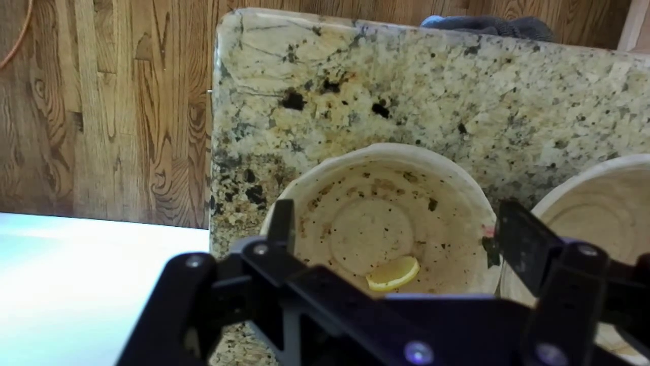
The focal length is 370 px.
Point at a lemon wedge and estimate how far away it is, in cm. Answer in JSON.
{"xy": [396, 272], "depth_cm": 36.3}
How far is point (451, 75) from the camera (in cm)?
32.8
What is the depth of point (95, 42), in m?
1.186
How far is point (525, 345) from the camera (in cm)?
7.2
